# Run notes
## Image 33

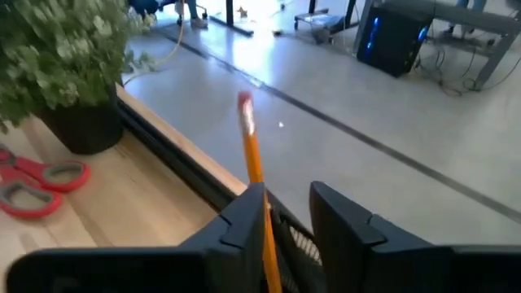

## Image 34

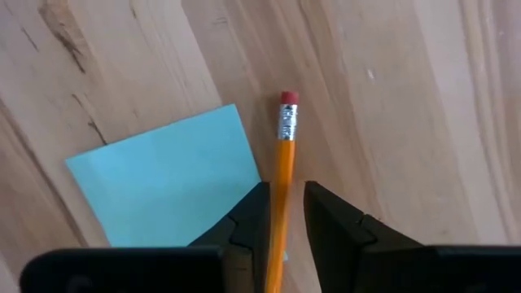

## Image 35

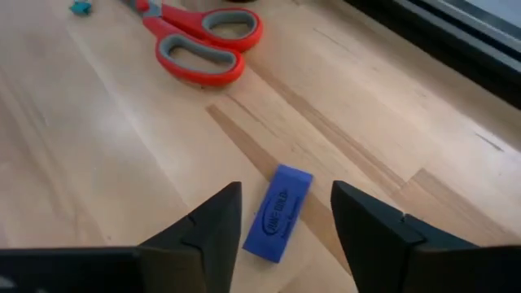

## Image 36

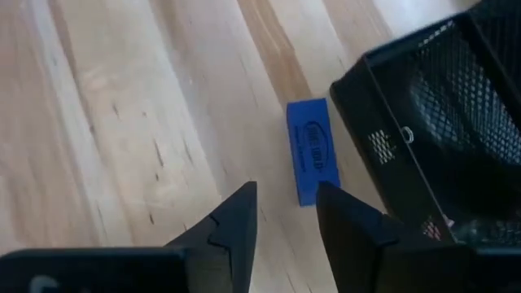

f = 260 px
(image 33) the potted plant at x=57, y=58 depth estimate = 0.6 feet.
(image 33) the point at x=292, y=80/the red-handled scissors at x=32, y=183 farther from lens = The point at x=292, y=80.
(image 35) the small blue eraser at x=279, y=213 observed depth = 0.5 feet.
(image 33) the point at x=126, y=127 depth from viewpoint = 1.1 feet.
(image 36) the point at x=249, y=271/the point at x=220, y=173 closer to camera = The point at x=249, y=271.
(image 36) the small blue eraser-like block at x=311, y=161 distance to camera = 0.4 feet.
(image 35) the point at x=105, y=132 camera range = 0.6 feet.
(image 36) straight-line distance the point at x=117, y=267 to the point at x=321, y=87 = 0.4 feet.
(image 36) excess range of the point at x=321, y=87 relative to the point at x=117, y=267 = 0.3 feet.
